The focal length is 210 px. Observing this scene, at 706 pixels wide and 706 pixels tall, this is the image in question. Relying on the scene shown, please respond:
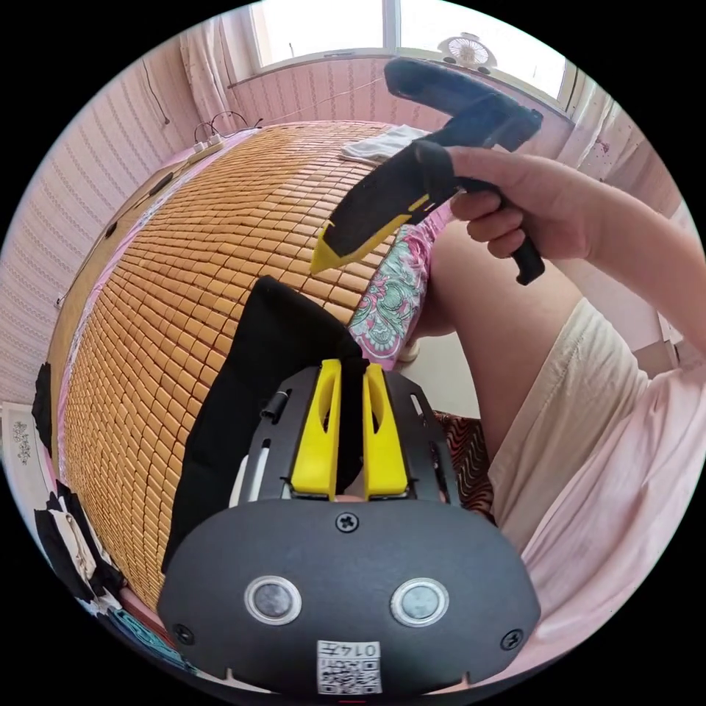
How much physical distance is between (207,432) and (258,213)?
1.310 feet

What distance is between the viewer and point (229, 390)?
8.94 inches

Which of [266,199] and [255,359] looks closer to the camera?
[255,359]

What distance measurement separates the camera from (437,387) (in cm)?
80.8

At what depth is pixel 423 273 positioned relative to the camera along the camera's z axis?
318mm

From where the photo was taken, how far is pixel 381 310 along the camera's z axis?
0.281 metres

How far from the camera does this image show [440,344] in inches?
33.86

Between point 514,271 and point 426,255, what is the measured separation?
16.0 centimetres

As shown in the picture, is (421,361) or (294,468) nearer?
(294,468)

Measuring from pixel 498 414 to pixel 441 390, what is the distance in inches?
24.77

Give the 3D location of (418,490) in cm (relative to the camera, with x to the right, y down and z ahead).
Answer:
(2.1, 4.3, 5.8)

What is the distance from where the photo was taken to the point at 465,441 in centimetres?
31.8

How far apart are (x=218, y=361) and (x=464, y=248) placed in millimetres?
399

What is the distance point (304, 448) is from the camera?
0.071 m

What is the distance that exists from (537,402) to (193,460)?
15.99 inches

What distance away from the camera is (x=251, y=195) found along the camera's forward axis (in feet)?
1.145

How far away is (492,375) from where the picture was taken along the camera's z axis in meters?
0.219

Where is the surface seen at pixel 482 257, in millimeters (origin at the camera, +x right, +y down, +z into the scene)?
(178, -145, 237)

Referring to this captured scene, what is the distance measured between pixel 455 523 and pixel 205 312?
0.366 metres

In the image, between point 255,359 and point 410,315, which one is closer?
point 255,359

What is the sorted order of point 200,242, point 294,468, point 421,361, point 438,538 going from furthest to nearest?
point 421,361 → point 200,242 → point 294,468 → point 438,538

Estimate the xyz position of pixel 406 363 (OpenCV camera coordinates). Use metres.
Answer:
(0.213, 0.012, 0.846)

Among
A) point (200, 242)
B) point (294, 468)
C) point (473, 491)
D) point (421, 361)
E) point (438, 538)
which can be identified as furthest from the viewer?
point (421, 361)
